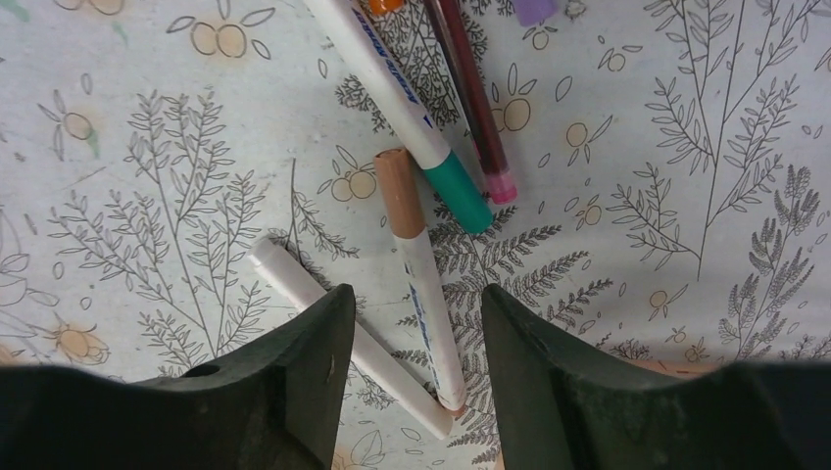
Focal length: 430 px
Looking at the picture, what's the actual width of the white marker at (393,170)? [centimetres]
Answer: Close to 1.3 cm.
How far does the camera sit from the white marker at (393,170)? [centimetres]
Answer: That's 14.0 cm.
